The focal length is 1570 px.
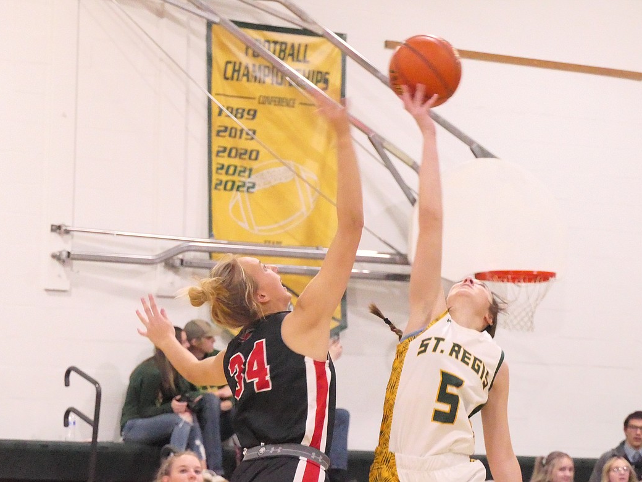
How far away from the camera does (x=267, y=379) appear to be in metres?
4.95

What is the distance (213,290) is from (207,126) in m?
7.50

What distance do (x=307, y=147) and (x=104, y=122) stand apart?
5.64 feet

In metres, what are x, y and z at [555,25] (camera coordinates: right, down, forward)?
(2.16, -1.98, 14.41)

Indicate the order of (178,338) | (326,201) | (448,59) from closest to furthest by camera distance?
(448,59), (178,338), (326,201)

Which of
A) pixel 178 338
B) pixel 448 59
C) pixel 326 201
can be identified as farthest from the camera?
pixel 326 201

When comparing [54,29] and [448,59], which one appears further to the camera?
[54,29]

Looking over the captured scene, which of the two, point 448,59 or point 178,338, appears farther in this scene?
point 178,338

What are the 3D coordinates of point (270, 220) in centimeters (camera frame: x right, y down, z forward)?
(-41, -16, 1273)

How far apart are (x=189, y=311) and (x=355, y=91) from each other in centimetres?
244

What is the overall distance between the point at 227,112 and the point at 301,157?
0.88 metres

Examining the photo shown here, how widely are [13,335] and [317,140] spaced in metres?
2.99

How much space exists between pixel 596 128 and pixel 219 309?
9.70 meters

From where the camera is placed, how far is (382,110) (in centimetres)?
1341

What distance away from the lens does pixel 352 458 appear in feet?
40.3

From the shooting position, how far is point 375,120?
1338 centimetres

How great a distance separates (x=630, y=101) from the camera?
48.2 ft

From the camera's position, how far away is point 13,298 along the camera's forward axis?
11776mm

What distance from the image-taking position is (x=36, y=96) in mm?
12041

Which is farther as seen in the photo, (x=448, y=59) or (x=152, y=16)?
(x=152, y=16)

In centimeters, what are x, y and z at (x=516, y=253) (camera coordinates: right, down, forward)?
(139, 9, 1113)

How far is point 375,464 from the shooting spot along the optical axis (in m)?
5.68

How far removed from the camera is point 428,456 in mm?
5311
